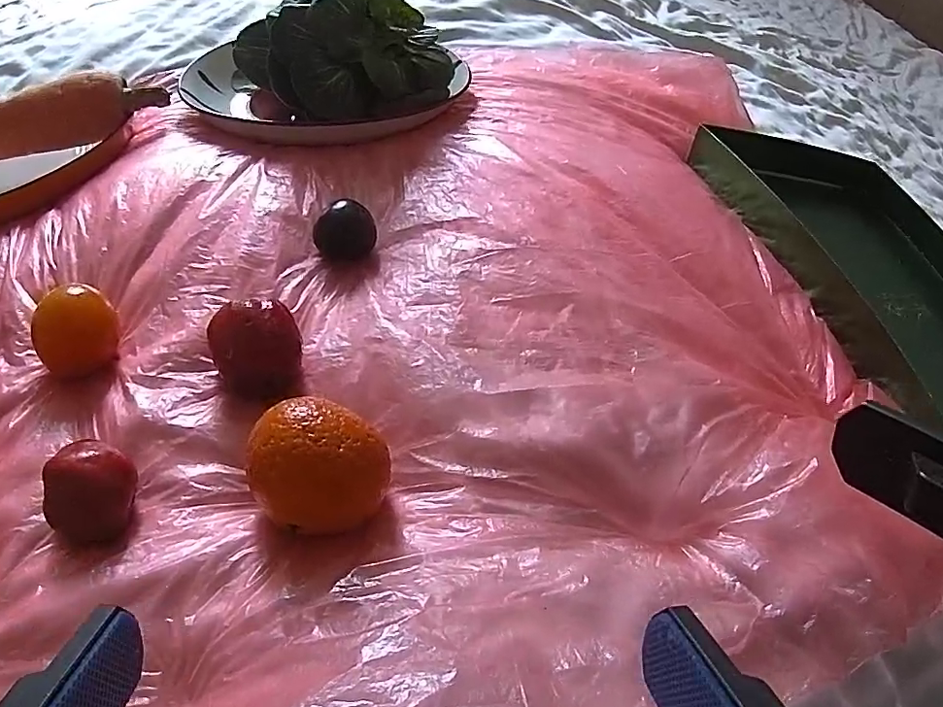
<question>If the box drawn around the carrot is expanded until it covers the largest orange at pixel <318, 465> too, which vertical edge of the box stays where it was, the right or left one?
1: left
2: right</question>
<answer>1</answer>
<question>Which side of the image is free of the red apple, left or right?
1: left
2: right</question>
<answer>2</answer>
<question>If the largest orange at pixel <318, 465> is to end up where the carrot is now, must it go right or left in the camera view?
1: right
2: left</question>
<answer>2</answer>
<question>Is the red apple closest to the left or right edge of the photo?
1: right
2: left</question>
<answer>2</answer>
